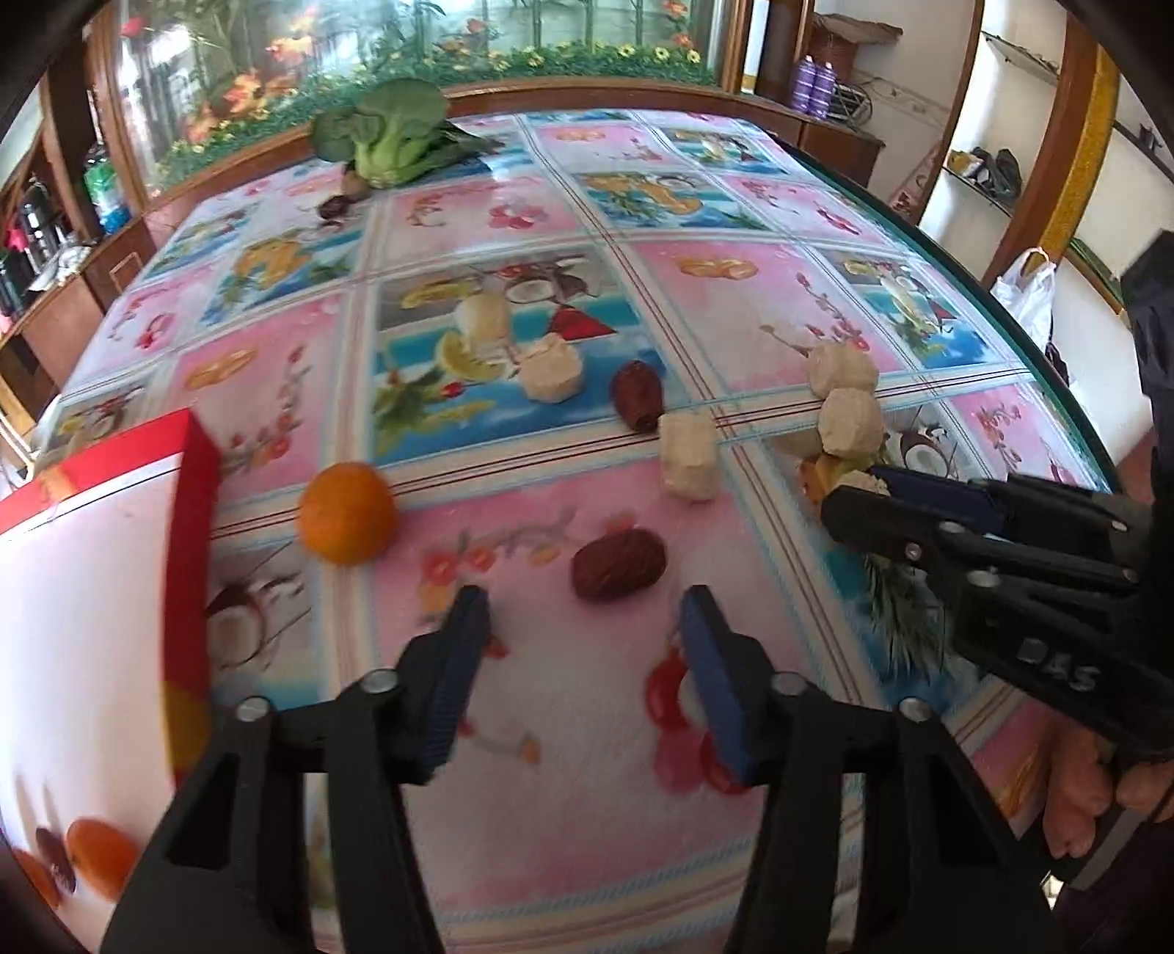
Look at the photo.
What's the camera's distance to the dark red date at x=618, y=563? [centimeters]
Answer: 12 centimeters
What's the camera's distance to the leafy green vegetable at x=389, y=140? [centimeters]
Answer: 26 centimeters
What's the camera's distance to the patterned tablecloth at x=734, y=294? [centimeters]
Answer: 21 centimeters
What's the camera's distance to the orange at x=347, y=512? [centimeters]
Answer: 11 centimeters
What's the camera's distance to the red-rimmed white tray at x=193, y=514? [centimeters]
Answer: 12 centimeters
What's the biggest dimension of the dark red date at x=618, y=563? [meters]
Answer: 0.03 meters
